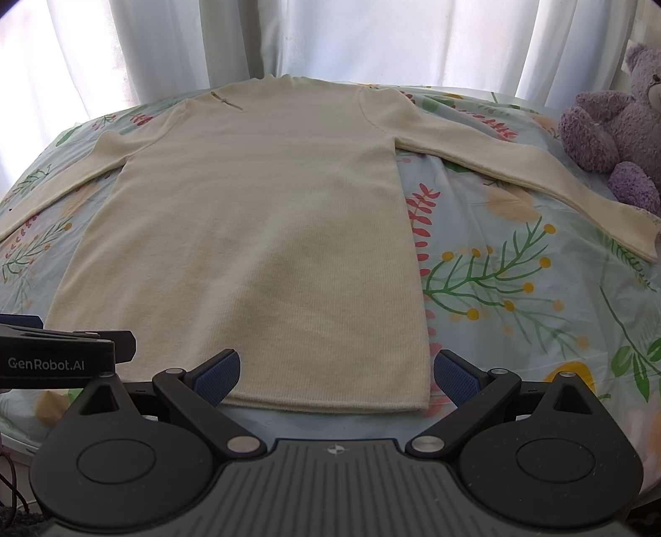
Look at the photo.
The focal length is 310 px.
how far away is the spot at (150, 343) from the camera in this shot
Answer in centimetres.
22.2 centimetres, roughly.
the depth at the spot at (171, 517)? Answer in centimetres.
That's 3.3 centimetres.
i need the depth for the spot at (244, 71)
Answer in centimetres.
53.8 centimetres, roughly.
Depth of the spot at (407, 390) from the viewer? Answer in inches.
I'd say 7.9 inches.
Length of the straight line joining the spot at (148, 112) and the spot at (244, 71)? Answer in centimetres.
21.2 centimetres
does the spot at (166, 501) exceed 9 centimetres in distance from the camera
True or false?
false
